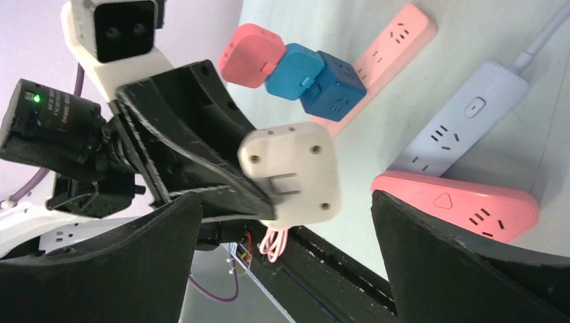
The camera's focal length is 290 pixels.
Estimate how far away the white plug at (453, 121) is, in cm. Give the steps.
Physical size ≈ 4.3 cm
Edge pixels: (441, 109), (475, 143)
Size in pixels = √((475 − 441)² + (143 − 109)²) = 48 px
Distance from the camera = focal length × physical size / size in pixels = 290 × 4.3 / 48 = 26.0 cm
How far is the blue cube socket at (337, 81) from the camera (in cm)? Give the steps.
Physical size ≈ 7.6 cm
Edge pixels: (324, 118), (345, 62)
Size in pixels = √((345 − 324)² + (118 − 62)²) = 60 px
Distance from the camera = focal length × physical size / size in pixels = 290 × 7.6 / 60 = 36.7 cm
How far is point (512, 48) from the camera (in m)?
0.267
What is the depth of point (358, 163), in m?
0.400
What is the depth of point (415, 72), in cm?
34.3
